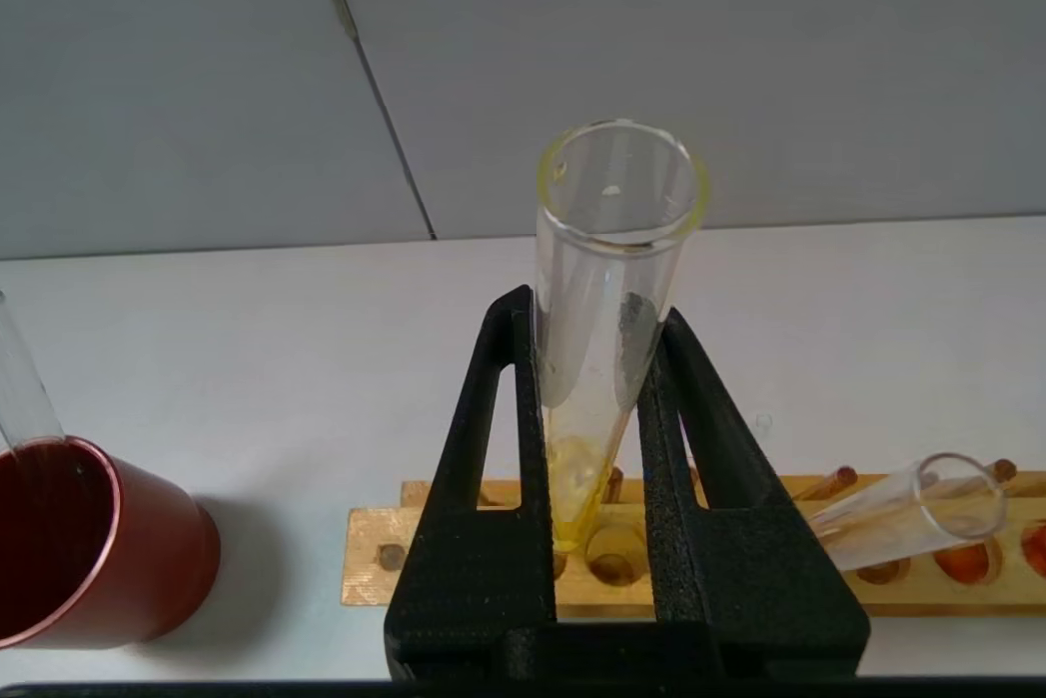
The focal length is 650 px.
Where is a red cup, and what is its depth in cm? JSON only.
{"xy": [72, 564], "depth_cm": 31.7}
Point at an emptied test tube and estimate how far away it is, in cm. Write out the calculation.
Pixel: (933, 509)
Endpoints: (898, 473), (918, 553)
Span in pixels = sqrt((918 - 898)**2 + (553 - 473)**2) = 82 px
Real span ~ 1.8 cm
Depth = focal length * real span / span in pixels = 650 * 1.8 / 82 = 14.3 cm
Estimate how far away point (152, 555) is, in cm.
27.3
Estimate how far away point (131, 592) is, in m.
0.265
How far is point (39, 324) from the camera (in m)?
0.418
